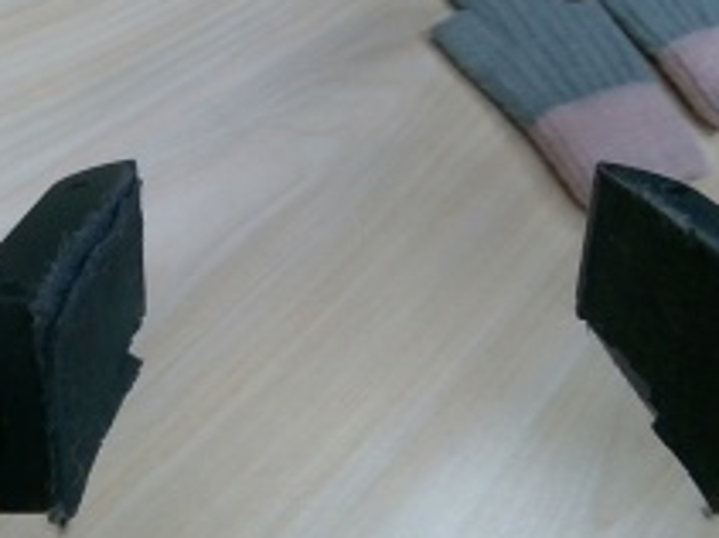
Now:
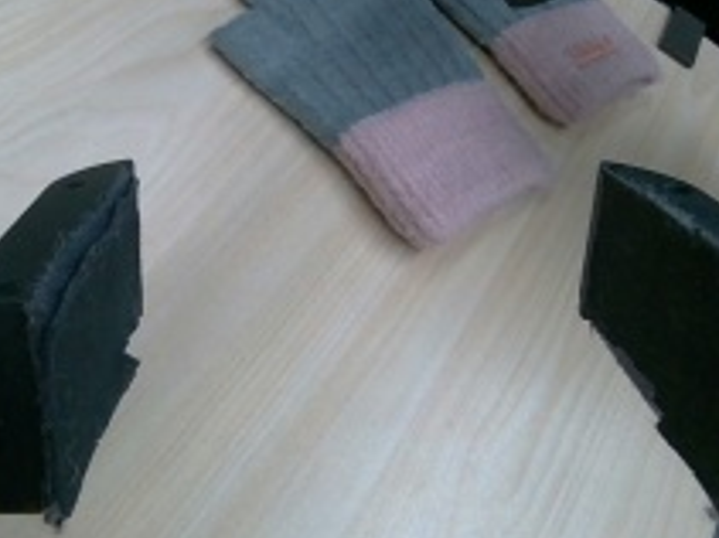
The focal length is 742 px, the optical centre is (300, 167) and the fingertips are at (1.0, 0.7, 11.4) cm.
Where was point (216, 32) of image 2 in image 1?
[435, 27]
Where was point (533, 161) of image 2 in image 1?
[693, 155]
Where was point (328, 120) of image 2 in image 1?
[528, 106]
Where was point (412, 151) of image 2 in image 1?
[595, 137]
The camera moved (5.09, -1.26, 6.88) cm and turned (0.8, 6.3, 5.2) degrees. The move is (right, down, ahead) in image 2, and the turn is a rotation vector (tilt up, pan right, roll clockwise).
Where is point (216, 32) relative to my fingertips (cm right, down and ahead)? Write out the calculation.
Same point in image 1: (435, 27)
Lens distortion: small
Without the rotation = (435, 27) rotated by (-0.8, -6.3, -5.2) degrees = (339, 32)
Parallax in x = 339 - 216 = 123 px
Pixels from centre = 339 - 300 = 39 px
Depth = (focal length * move right - pixels from centre * move ahead) / parallax = (742 * 5.09 - 39 * 6.88) / 123 = (3776.78 - 268.32) / 123 = 3508.46 / 123 = 28.5 cm
Right of the camera = (x - centre x) * depth / focal length = (216 - 300) * 28.5 / 742 = -3.2 cm
Down from the camera = (y - centre y) * depth / focal length = (32 - 167) * 28.5 / 742 = -5.2 cm
Offset = (right, down, depth) - fingertips = (-3.2, -5.2, 28.5) - (1.0, 0.7, 11.4) = (-4.2, -5.9, 17.1) cm
Between the fingers? no
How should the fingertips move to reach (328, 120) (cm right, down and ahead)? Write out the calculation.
Same point in image 1: (528, 106)
Lens distortion: small
Without the rotation = (528, 106) rotated by (-0.8, -6.3, -5.2) degrees = (435, 102)
Parallax in x = 435 - 328 = 107 px
Pixels from centre = 435 - 300 = 135 px
Depth = (focal length * move right - pixels from centre * move ahead) / parallax = (742 * 5.09 - 135 * 6.88) / 107 = (3776.78 - 928.8) / 107 = 2847.98 / 107 = 26.6 cm
Right of the camera = (x - centre x) * depth / focal length = (328 - 300) * 26.6 / 742 = 1.0 cm
Down from the camera = (y - centre y) * depth / focal length = (120 - 167) * 26.6 / 742 = -1.7 cm
Offset = (right, down, depth) - fingertips = (1.0, -1.7, 26.6) - (1.0, 0.7, 11.4) = (0.0, -2.4, 15.2) cm
Between the fingers? no
